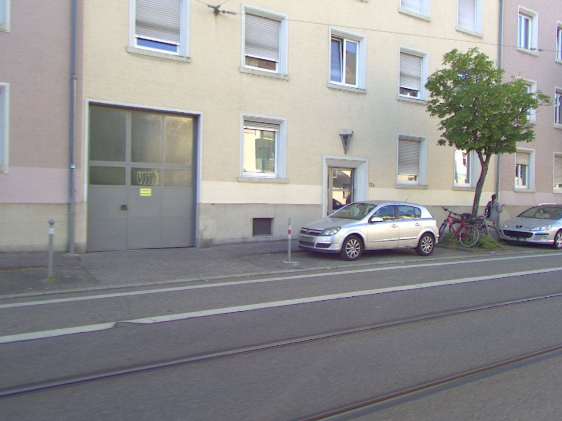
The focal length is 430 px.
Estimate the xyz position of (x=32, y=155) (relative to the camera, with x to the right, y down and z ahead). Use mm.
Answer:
(-5900, -1263, 9983)

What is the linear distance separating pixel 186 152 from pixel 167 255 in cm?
393

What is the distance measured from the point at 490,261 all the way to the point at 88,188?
33.4 feet

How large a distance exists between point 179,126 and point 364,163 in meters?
6.61

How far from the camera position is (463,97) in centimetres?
1275

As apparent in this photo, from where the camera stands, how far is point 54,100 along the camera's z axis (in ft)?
33.4

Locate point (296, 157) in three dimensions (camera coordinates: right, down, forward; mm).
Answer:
(502, -1663, 14078)

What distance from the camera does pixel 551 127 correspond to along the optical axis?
73.2ft

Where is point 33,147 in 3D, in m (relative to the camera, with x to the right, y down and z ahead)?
(-5.89, -1.44, 9.99)

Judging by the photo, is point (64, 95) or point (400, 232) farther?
point (400, 232)

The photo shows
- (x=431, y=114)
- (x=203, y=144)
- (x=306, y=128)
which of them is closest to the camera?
(x=203, y=144)

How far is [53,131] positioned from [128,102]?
6.44 feet

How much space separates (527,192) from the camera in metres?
21.2

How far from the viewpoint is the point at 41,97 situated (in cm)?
1004

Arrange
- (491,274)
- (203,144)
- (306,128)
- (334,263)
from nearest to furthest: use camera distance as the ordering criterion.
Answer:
(491,274)
(334,263)
(203,144)
(306,128)

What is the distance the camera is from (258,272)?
29.0 ft

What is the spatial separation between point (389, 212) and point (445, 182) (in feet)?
20.2

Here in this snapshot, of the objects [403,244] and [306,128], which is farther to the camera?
[306,128]

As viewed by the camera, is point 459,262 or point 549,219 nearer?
point 459,262

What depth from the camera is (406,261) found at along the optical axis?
34.8 ft

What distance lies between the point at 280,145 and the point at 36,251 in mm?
7439

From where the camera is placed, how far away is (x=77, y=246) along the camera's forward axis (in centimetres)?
1056

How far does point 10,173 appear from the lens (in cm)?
978
